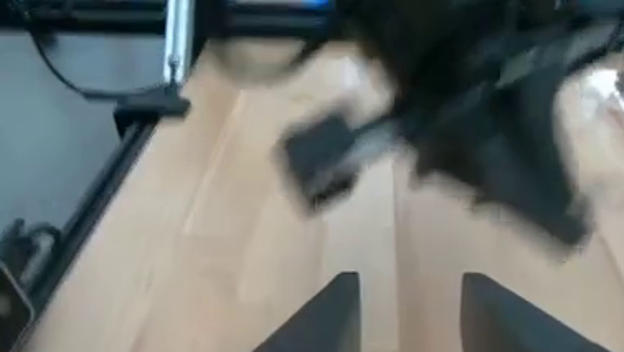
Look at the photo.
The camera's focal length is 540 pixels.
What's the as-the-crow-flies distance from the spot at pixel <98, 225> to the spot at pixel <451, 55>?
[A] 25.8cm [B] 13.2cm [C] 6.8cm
A
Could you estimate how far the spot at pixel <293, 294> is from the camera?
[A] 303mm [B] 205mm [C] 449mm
A
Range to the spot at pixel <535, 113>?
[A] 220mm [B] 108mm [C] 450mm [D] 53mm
A
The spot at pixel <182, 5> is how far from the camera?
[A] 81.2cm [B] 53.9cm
B
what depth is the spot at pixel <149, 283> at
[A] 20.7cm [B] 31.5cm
B
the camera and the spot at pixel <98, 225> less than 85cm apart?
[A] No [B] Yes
B
